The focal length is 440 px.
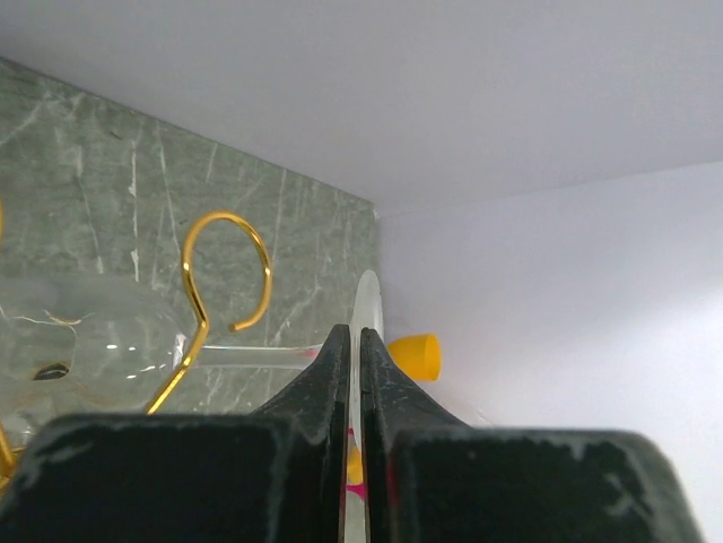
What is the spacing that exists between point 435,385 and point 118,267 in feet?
2.339

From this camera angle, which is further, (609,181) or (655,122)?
(609,181)

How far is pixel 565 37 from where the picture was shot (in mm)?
392

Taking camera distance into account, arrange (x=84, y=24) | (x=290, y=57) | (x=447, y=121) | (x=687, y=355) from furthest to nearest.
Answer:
(x=687, y=355)
(x=447, y=121)
(x=290, y=57)
(x=84, y=24)

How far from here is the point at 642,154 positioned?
2.300 ft

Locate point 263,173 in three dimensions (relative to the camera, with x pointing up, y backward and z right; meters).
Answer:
(0.153, -0.674, -0.147)

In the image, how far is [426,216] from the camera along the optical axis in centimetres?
99.1

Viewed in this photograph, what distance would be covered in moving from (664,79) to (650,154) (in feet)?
0.876

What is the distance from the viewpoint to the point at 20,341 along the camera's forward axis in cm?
37.2

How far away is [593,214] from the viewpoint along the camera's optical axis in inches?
33.05

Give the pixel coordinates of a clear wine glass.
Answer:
(103, 348)

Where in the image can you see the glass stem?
[250, 354]

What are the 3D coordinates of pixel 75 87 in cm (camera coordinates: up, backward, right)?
(18.3, -43.0, -28.1)

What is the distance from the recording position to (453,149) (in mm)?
661

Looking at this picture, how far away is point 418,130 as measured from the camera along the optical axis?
0.592m

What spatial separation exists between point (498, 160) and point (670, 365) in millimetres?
486

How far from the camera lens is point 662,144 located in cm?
66.2

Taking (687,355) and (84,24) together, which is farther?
(687,355)

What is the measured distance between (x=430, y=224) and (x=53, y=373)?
29.44 inches
